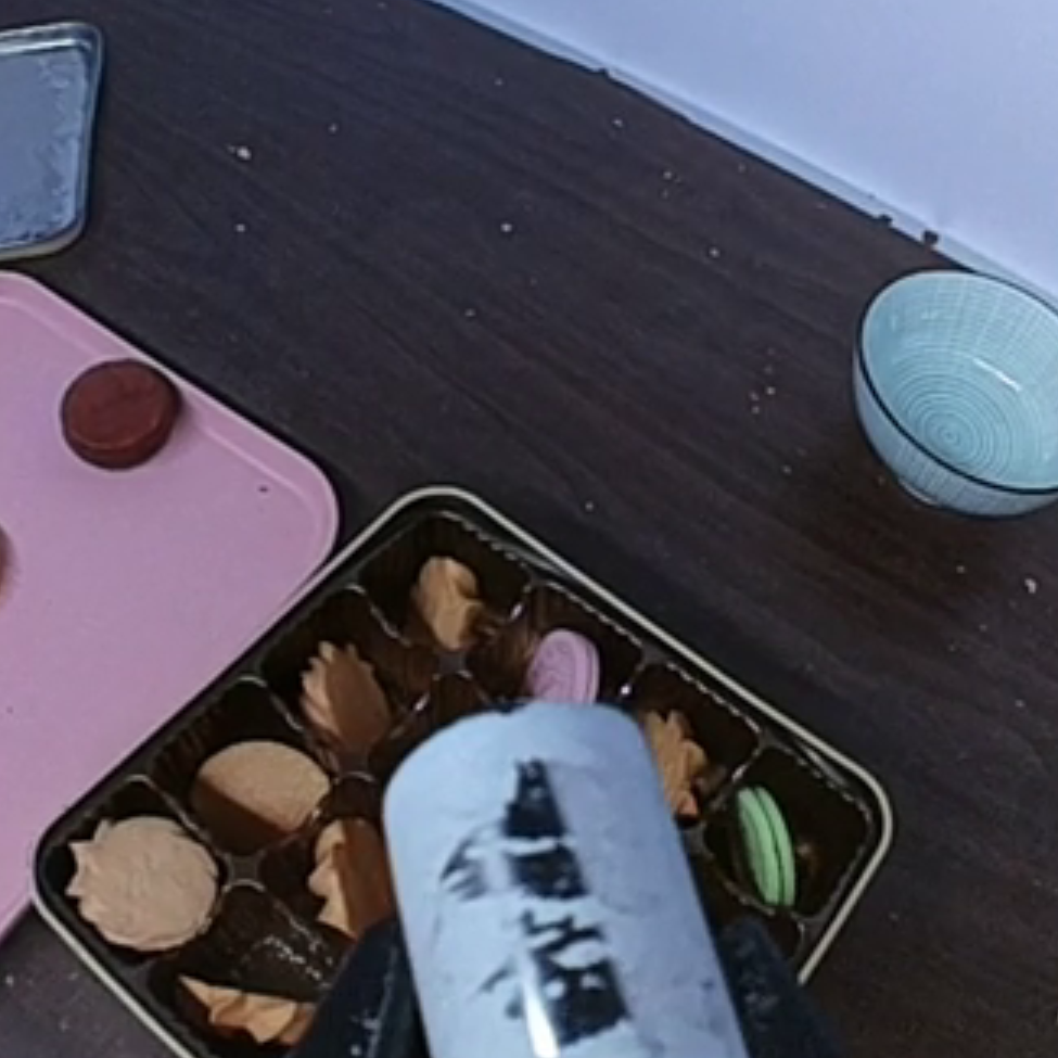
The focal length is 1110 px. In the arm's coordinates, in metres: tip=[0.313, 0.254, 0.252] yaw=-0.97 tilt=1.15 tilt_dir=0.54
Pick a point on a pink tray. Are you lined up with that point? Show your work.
Pink tray: at (154, 571)
Where the gripper would land if it went straight down: (567, 968)
Gap right in the image ≈ -0.117 m
Gap up in the image ≈ 0.178 m
Image right, in the arm's axes = (cos(yaw), sin(yaw)) = (cos(-0.97), sin(-0.97)) = (0.565, -0.825)
Image up, in the arm's axes = (-sin(yaw), cos(yaw)) = (0.825, 0.565)
Move = gap right × image right + gap up × image up = -0.117 × (0.565, -0.825) + 0.178 × (0.825, 0.565) = (0.081, 0.197) m
New position = tip + move = (0.313, 0.254) + (0.081, 0.197) = (0.394, 0.451) m
Distance to move = √(0.081² + 0.197²) = 0.213 m
Lined up (within 0.02 m)? 0.213 ≥ 0.02, so no
